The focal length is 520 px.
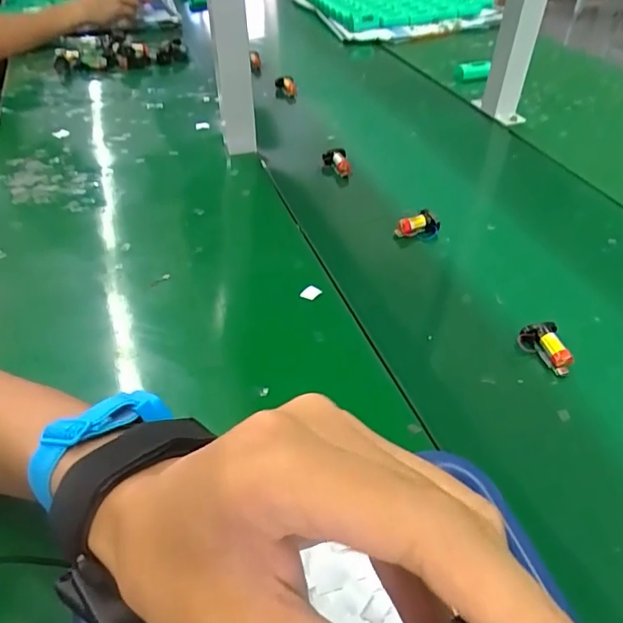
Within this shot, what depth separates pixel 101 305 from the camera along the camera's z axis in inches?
18.93

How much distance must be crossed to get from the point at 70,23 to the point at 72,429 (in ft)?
4.290

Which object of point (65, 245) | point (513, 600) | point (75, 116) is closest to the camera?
point (513, 600)

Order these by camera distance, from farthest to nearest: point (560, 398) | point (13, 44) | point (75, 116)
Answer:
point (13, 44) > point (75, 116) > point (560, 398)

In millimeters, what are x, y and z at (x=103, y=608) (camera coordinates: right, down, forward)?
(-74, 106, 182)

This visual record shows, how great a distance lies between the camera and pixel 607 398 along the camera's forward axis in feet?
1.410

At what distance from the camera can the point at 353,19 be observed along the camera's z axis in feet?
3.916

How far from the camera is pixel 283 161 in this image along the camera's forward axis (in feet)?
2.746

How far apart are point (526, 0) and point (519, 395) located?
603 millimetres

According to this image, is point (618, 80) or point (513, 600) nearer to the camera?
point (513, 600)

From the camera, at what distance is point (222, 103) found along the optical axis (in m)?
0.850

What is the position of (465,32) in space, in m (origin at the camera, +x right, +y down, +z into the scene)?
(0.344, -0.623, 1.158)

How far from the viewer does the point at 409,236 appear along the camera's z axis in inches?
23.76

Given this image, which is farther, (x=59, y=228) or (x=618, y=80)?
(x=618, y=80)

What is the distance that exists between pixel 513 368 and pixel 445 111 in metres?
0.652

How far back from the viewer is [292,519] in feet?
0.356

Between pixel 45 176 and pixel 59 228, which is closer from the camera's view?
pixel 59 228

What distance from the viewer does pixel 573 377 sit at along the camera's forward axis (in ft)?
1.471

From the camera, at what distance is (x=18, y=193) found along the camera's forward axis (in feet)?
2.052

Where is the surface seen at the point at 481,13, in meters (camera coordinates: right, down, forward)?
(0.417, -0.731, 1.270)

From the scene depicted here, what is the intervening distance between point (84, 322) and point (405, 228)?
356 mm

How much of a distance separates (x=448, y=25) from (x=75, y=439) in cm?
129.2

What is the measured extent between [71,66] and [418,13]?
825mm
